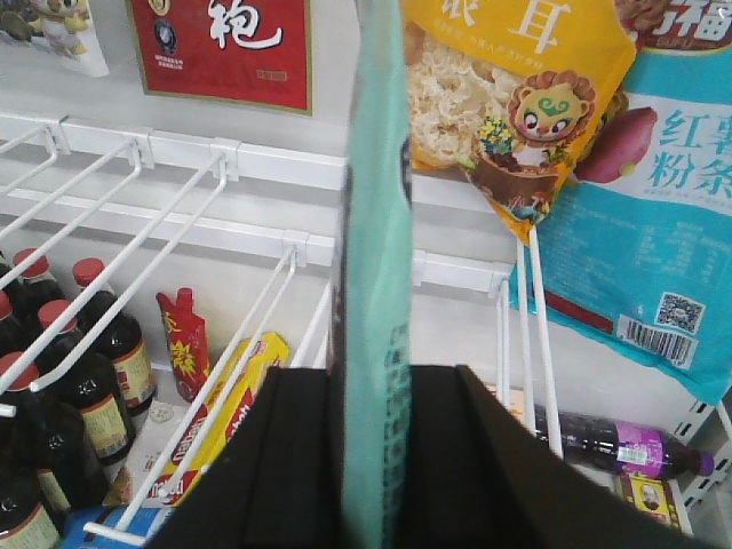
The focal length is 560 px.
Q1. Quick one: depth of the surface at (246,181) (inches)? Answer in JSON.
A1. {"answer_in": 22.6}

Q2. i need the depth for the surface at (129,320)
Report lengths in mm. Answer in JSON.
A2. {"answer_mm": 665}

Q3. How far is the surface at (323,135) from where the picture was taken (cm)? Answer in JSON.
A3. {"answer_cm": 52.8}

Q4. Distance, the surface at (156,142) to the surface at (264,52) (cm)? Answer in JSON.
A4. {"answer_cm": 16.0}

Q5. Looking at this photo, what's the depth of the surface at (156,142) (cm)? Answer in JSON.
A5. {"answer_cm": 53.5}

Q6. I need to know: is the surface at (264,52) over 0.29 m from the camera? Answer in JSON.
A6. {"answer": true}

